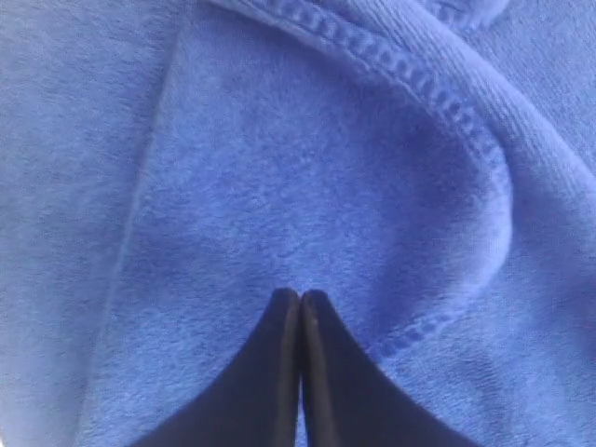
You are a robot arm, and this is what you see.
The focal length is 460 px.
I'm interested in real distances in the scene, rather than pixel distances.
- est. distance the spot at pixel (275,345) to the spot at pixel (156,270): 3 inches
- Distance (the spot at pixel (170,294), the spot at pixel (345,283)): 2 inches
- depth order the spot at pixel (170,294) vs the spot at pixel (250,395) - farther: The spot at pixel (170,294)
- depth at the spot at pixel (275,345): 3 inches
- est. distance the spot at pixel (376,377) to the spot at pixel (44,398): 5 inches
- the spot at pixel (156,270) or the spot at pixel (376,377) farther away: The spot at pixel (156,270)
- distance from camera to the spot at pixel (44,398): 6 inches
